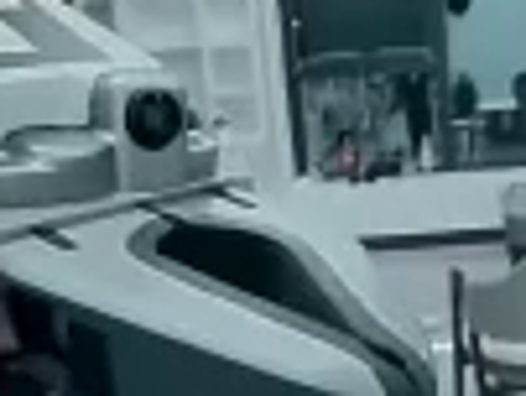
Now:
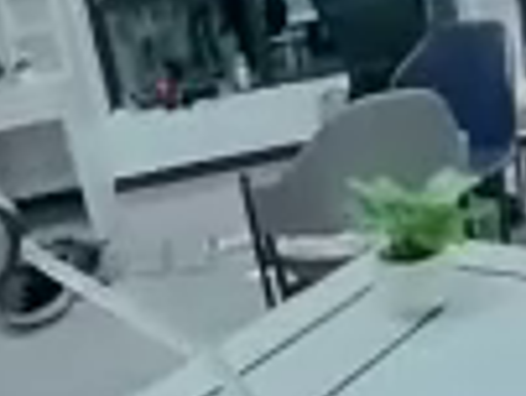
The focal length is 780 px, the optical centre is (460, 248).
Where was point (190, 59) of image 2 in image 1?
[367, 131]
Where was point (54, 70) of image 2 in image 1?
[249, 131]
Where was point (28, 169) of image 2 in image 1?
hidden
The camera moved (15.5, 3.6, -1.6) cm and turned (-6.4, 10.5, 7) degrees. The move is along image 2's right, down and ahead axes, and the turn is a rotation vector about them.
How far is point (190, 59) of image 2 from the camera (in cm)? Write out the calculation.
Match in image 1: (367, 131)
Lens distortion: too large to triangulate
Depth ≈ 440.0 cm
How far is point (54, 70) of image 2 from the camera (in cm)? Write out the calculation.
Match in image 1: (249, 131)
Lens distortion: too large to triangulate
Depth ≈ 375.3 cm
